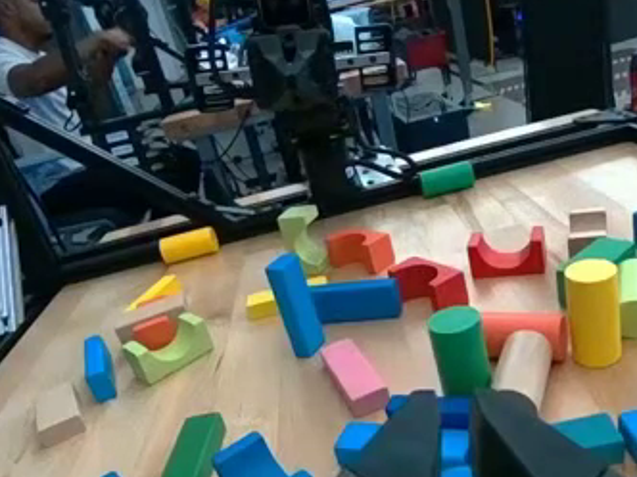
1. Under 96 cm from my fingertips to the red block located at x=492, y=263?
Yep.
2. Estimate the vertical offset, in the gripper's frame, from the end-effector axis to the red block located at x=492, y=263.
Down: 8.1 cm.
